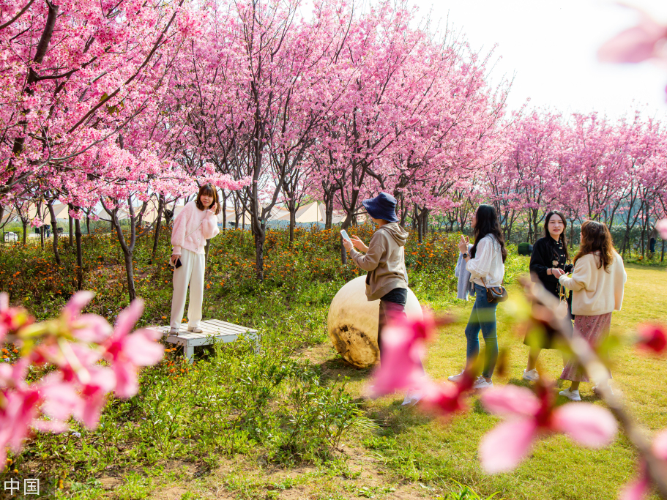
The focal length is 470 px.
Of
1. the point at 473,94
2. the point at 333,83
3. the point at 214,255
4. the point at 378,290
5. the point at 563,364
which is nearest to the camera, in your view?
the point at 378,290

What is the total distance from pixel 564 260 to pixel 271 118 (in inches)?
248

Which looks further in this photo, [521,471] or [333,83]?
[333,83]

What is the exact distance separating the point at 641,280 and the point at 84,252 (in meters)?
14.6

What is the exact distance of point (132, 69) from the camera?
6.00m

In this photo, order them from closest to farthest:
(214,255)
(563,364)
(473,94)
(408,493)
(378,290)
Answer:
(408,493), (378,290), (563,364), (214,255), (473,94)

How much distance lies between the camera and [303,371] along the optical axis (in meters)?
4.64

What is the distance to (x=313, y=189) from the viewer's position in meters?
17.0

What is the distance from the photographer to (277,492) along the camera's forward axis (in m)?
3.09

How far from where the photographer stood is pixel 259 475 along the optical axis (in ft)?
10.7

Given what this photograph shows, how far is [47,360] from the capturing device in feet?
1.57

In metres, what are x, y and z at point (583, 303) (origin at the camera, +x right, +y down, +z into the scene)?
(2.37, 0.51, 4.51)

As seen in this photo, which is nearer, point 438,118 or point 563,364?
point 563,364

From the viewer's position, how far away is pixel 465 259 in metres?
4.99

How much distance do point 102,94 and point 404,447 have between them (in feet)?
16.7

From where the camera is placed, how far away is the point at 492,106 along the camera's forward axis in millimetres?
15560

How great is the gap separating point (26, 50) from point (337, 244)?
7626mm

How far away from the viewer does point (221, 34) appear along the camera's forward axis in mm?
9280

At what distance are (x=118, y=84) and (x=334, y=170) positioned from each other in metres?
5.88

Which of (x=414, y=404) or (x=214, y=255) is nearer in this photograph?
(x=414, y=404)

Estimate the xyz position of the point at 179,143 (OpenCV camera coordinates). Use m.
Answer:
(-3.37, -2.32, 10.25)

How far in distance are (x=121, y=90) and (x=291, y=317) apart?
403 centimetres

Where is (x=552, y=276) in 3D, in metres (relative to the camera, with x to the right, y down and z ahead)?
(2.22, 0.27, 4.84)
